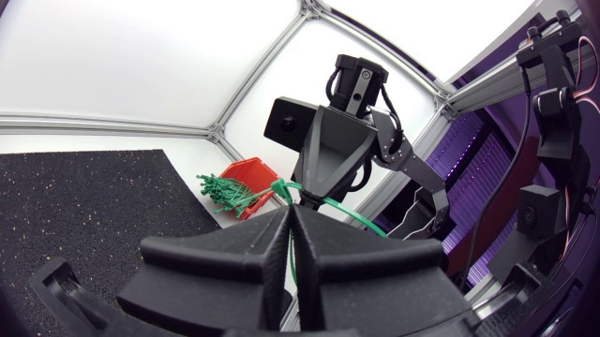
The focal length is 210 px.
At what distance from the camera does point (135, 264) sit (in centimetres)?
26.6

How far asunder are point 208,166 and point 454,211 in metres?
2.695

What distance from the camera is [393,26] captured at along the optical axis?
1.856ft

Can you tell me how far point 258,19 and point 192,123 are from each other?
1.662 ft

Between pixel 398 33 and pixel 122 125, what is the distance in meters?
0.938

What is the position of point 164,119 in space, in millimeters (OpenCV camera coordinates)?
(-473, -125, 688)

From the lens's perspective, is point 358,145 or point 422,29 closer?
point 358,145

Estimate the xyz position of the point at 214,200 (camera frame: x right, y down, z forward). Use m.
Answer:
(-0.200, 0.125, 0.517)

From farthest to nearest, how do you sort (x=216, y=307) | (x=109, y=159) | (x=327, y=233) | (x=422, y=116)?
1. (x=422, y=116)
2. (x=109, y=159)
3. (x=327, y=233)
4. (x=216, y=307)

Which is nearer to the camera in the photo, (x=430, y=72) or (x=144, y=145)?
(x=144, y=145)

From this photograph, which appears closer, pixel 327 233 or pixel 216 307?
pixel 216 307

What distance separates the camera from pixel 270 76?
35.31 inches

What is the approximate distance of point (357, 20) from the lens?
685mm

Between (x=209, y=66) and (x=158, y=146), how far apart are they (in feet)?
1.106

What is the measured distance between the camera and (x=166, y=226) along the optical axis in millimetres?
396

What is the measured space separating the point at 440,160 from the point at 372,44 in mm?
2064

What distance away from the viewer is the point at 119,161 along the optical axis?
419 mm

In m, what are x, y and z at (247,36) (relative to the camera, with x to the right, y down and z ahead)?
(-0.167, -0.448, 0.725)

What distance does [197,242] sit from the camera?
0.145 ft

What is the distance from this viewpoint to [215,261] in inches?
1.45

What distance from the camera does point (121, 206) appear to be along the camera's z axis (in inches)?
13.21

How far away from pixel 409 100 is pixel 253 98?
2.170 feet

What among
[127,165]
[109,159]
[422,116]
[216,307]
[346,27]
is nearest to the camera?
[216,307]
